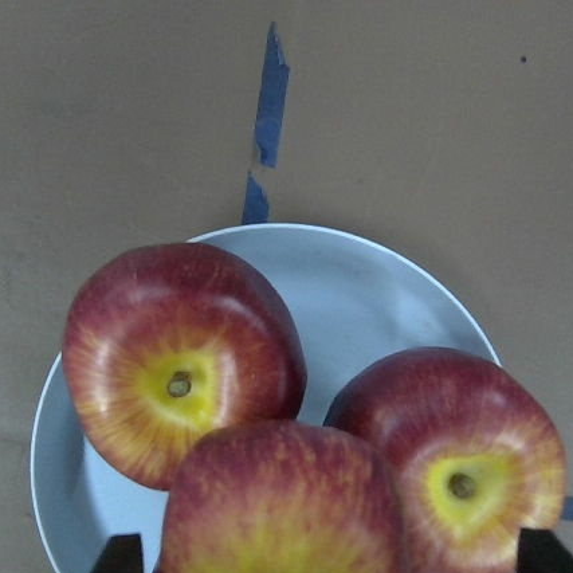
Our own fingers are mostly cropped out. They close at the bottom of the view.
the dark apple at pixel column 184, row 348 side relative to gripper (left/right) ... left
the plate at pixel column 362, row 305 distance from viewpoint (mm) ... 238
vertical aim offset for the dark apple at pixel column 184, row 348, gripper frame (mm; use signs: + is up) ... +50
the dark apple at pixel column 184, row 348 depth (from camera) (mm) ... 171
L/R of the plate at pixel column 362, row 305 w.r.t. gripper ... right
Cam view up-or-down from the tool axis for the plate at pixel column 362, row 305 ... up
